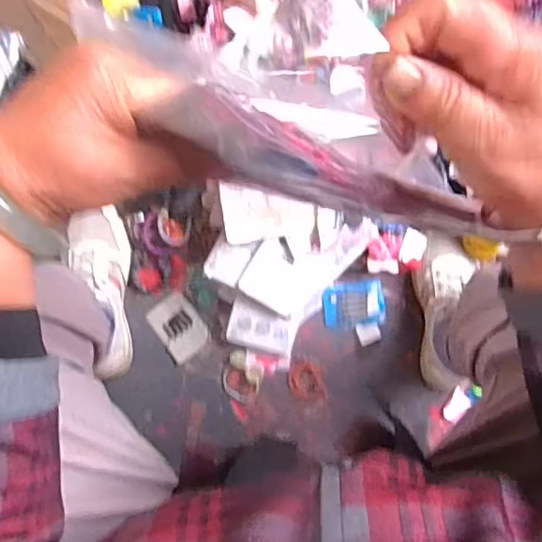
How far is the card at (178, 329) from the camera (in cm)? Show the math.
Edge pixels: (160, 300), (198, 354)
Actual span ≈ 9.5 cm
Span in the image = sqrt((198 - 160)^2 + (354 - 300)^2) = 66 px
Focal length ≈ 550 px
Depth = focal length * actual span / span in the image = 550 * 9.5 / 66 = 79.2 cm
